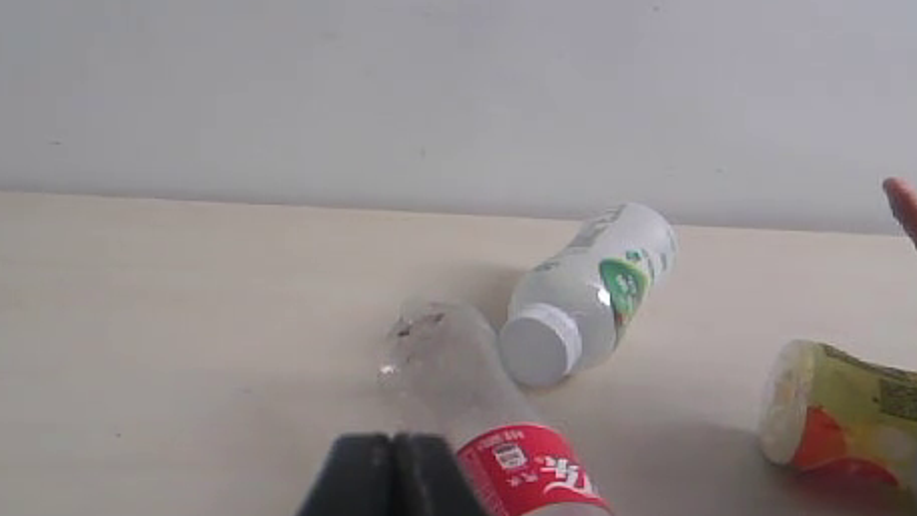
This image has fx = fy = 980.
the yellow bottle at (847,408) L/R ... right
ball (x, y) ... no ball in this image
